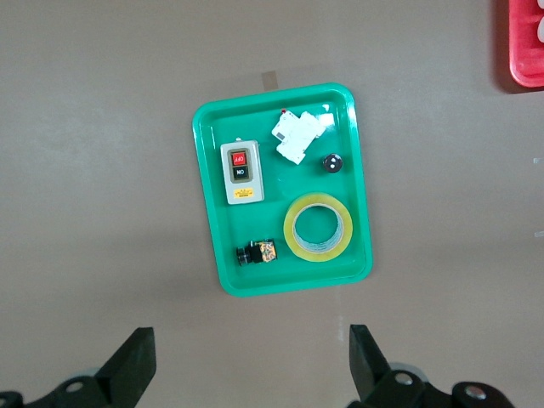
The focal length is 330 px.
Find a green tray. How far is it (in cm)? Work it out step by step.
Position in the image: (208, 170)
Endpoints: (270, 92), (298, 290)
Apparent size = √((298 − 270)² + (290 − 92)²) = 200 px
Real size ≈ 33.3 cm
Depth = focal length × real size ÷ apparent size = 330 × 33.3 ÷ 200 = 54.9 cm
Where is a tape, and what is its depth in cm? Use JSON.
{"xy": [318, 227], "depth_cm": 57.8}
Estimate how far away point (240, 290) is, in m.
0.572
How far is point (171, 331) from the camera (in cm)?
61.7
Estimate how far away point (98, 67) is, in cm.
55.2
